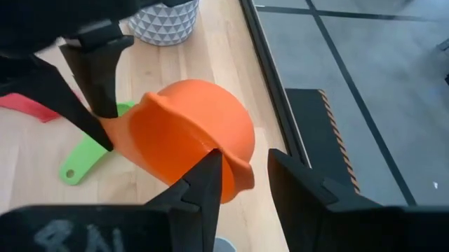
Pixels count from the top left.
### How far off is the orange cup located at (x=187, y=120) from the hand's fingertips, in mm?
The fingertips are 36 mm from the orange cup located at (x=187, y=120).

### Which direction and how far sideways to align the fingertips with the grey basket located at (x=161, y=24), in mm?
114 mm left or so.

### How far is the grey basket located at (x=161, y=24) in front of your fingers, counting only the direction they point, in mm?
Something like 303 mm.

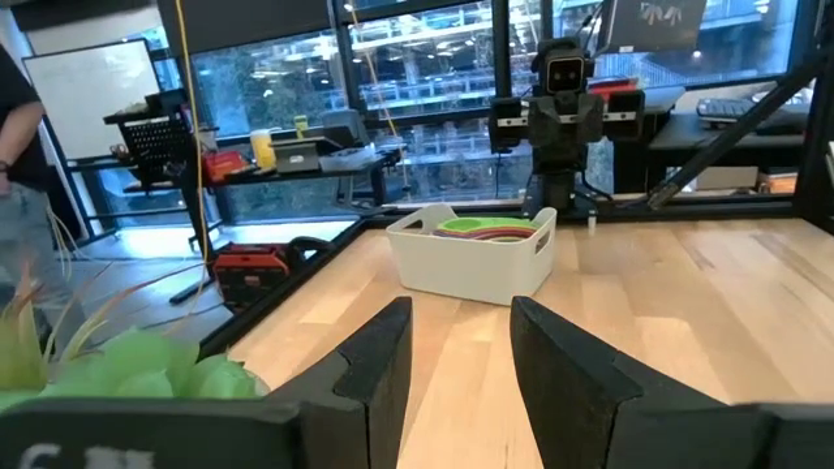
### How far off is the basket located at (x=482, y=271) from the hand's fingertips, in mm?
The fingertips are 377 mm from the basket located at (x=482, y=271).

